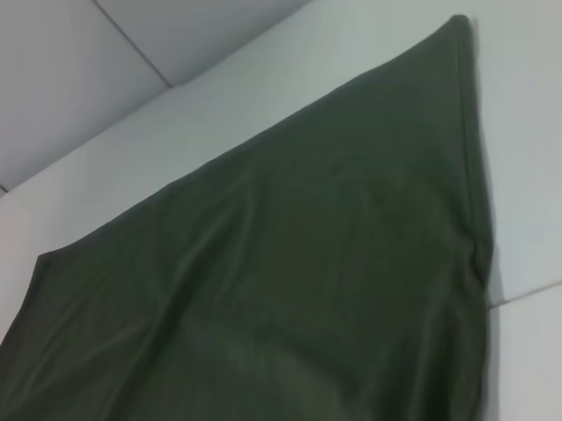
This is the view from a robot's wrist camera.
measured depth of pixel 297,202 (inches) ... 21.6
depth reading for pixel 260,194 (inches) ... 23.5
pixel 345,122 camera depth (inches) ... 23.1
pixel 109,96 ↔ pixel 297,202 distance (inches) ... 21.7
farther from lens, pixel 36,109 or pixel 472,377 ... pixel 36,109
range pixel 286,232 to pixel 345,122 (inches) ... 4.7
